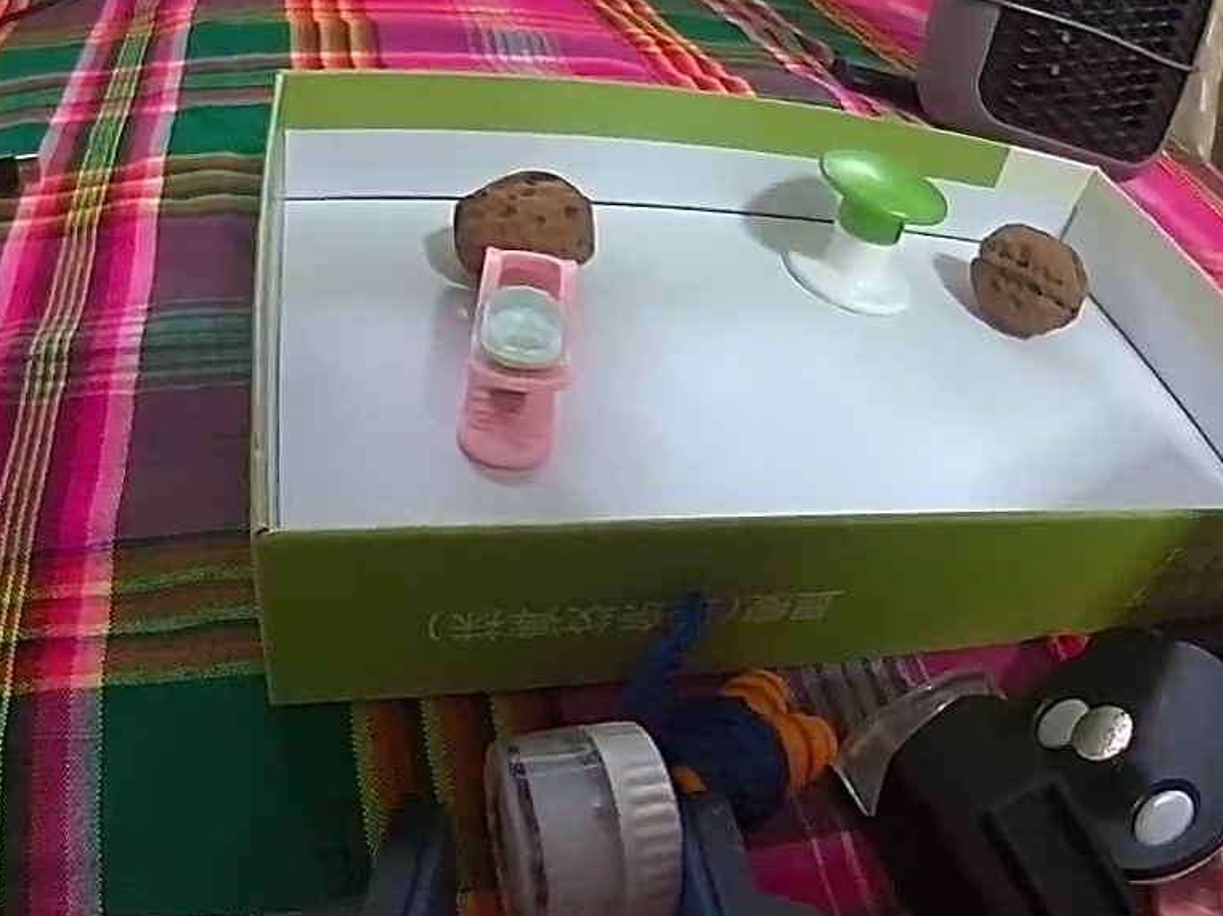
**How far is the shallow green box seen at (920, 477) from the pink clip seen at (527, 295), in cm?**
They're about 8.9 centimeters apart.

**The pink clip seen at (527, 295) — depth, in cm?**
Looks like 17.1 centimeters.

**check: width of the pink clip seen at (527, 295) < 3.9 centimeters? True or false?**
true

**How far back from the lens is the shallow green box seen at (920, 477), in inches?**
7.7 inches.

